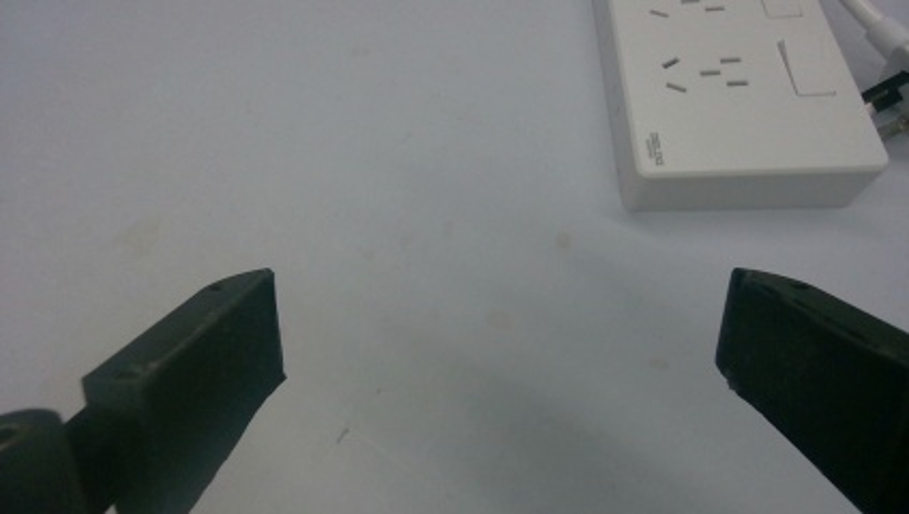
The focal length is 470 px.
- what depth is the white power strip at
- About 0.182m
